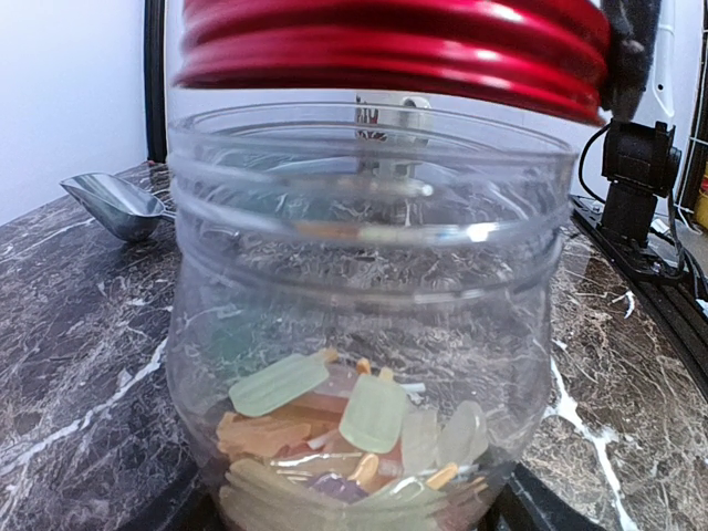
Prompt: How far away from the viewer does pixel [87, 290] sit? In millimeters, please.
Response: Approximately 237mm

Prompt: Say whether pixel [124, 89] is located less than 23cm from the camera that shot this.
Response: No

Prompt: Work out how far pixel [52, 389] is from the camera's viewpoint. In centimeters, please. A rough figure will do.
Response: Approximately 15cm

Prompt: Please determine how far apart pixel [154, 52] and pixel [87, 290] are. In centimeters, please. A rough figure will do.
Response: Approximately 58cm

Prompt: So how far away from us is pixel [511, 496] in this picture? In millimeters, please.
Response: Approximately 69mm

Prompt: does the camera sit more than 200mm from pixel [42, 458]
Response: No

